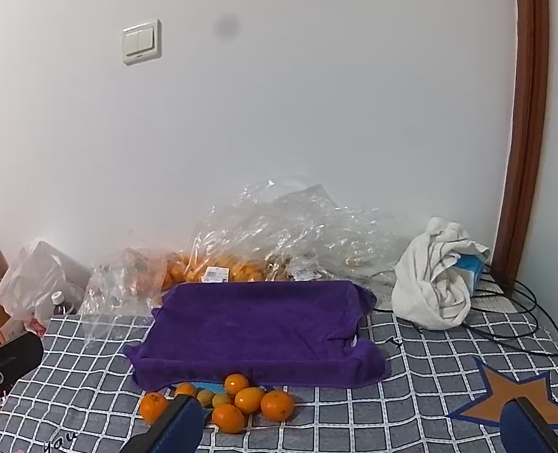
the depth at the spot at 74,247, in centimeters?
83.3 centimeters
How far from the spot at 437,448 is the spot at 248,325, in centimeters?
35.8 centimeters
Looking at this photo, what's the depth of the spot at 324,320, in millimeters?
563 millimeters
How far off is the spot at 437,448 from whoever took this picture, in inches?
12.0 inches
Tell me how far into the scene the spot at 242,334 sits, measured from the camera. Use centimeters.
55.2 centimeters
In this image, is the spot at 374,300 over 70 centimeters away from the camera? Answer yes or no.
no
